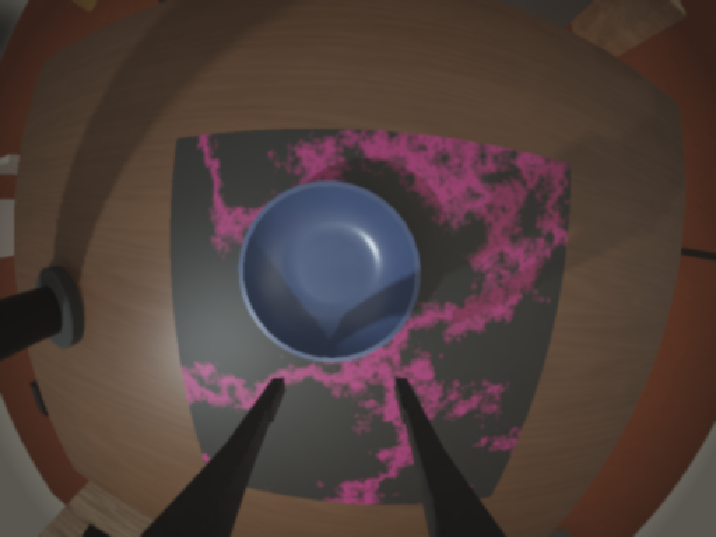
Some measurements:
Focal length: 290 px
Which has the larger depth value, pixel (576, 160) or pixel (134, 431)?
Pixel (134, 431) is more distant.
Judging from the image, how far is pixel (134, 431) from the bowl seen at (329, 271), in metres?
Close to 0.297 metres.
Please verify whether the lens is less than 0.1 metres from the bowl seen at (329, 271). Return a boolean.
False
